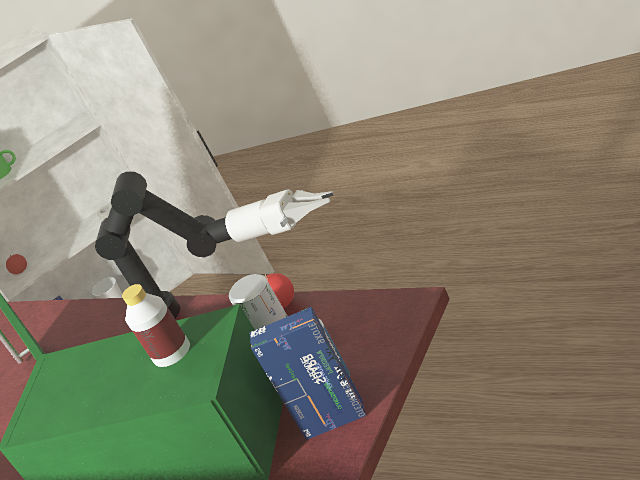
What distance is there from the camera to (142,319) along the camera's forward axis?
1.53 m

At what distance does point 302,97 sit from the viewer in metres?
4.17

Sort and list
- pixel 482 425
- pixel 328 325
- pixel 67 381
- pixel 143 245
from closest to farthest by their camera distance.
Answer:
pixel 67 381 < pixel 328 325 < pixel 482 425 < pixel 143 245

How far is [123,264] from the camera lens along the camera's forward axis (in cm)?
190.9

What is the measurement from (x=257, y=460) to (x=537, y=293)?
1629 millimetres

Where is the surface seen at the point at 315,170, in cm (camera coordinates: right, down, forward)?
(-1.6, -25.2, 402.7)

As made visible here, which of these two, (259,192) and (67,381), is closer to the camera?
(67,381)

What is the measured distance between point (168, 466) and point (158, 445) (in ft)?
0.14

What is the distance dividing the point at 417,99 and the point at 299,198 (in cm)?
226.7

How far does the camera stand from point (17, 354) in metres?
2.05

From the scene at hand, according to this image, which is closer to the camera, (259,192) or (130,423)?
(130,423)

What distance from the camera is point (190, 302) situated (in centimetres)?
200.2

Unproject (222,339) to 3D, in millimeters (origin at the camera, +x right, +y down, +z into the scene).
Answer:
(-138, 141, 1573)

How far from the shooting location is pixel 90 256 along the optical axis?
3.77 m

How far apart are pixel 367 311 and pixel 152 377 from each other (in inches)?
14.99

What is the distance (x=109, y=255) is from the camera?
6.191 feet

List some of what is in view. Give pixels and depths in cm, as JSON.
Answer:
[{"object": "bottle", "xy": [154, 326], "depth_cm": 153.9}]

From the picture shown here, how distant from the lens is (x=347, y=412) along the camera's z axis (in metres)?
1.58
